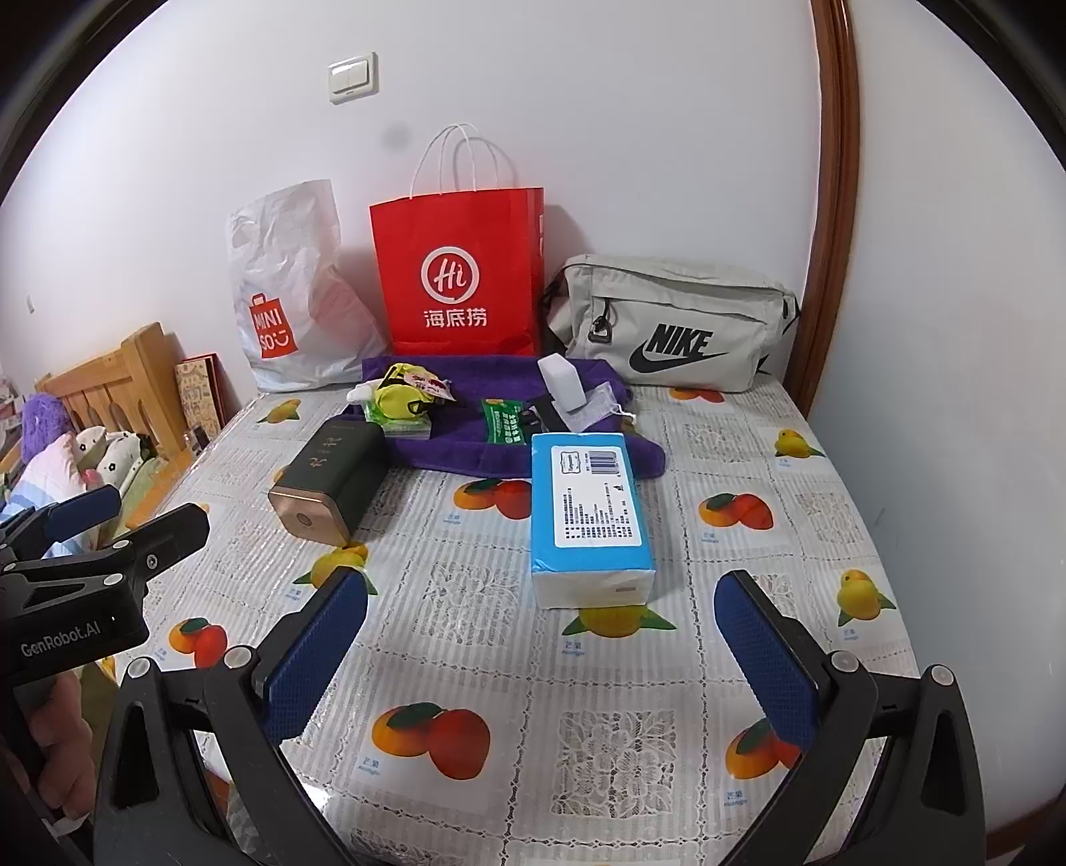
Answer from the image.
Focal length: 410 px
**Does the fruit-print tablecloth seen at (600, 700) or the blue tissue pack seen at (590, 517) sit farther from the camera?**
The blue tissue pack is the more distant one.

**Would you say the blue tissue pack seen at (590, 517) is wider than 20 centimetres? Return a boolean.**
False

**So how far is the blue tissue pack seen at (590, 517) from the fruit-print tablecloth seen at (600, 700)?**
That's roughly 13.8 centimetres.

